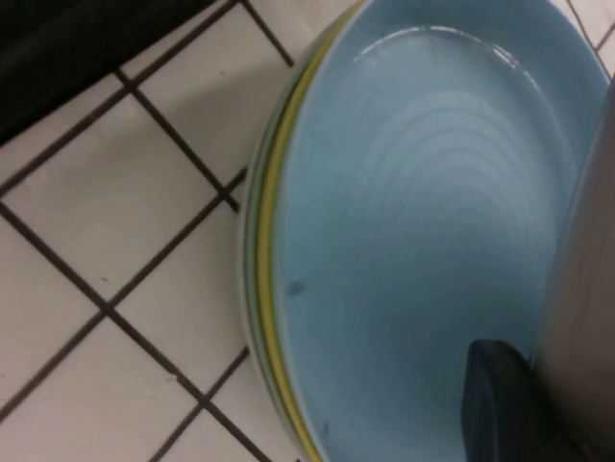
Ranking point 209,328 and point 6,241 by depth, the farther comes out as point 209,328.
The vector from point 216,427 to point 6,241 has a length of 93 mm.
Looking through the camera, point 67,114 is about 184 mm away.
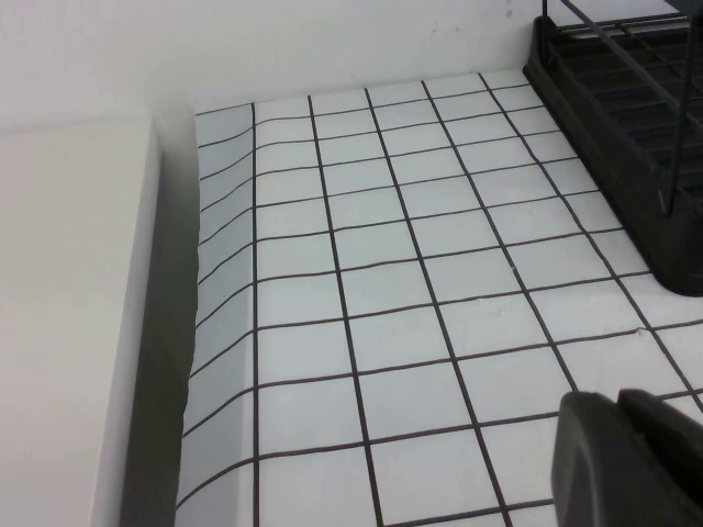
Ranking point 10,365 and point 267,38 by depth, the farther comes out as point 267,38.
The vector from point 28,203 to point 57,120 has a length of 112 mm.
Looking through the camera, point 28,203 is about 483 mm away.
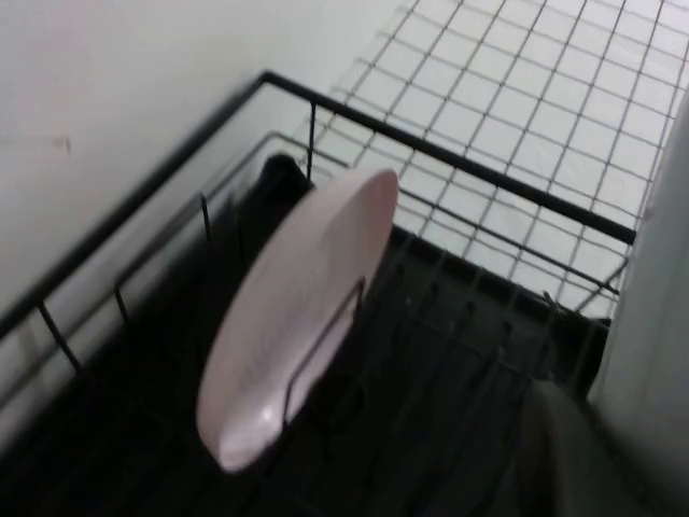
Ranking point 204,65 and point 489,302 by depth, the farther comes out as point 489,302.
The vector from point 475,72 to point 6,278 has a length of 502 mm.
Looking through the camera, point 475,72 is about 666 mm away.
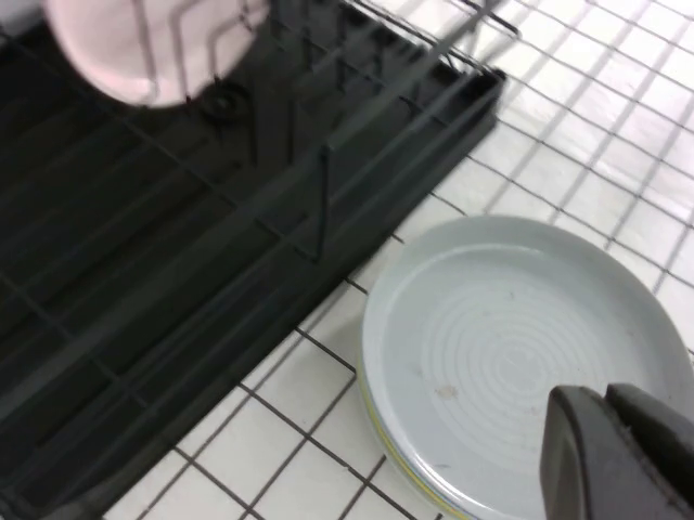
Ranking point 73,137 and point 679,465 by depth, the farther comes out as point 73,137.
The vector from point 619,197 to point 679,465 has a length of 437 mm.
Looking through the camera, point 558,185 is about 493 mm away.
